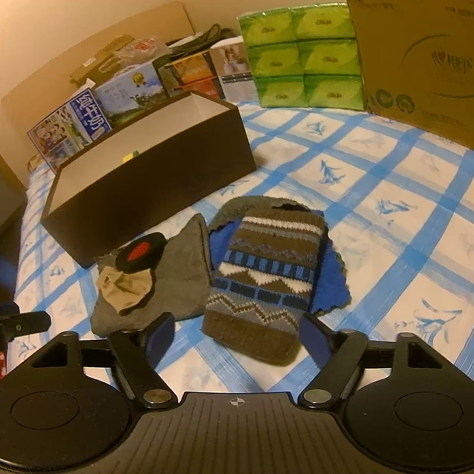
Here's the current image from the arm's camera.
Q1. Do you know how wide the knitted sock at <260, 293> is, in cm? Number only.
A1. 9.3

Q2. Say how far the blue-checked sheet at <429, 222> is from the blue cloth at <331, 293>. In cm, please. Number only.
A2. 16.3

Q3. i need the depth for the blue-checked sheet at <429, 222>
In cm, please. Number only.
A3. 27.2

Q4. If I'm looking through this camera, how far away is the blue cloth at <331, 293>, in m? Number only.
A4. 0.251

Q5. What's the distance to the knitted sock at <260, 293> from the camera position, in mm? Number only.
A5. 251

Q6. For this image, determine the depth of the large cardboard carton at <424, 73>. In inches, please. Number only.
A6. 11.9

